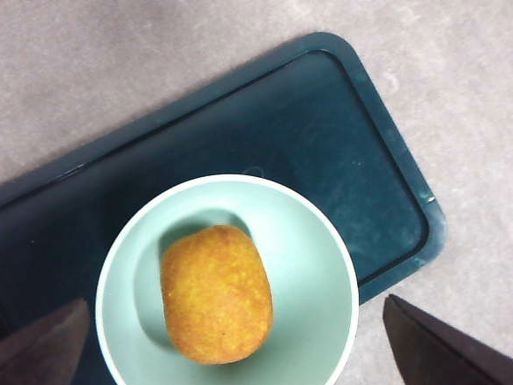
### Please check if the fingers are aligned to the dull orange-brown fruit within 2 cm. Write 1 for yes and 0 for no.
0

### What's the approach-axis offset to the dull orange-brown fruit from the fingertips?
roughly 6.4 cm

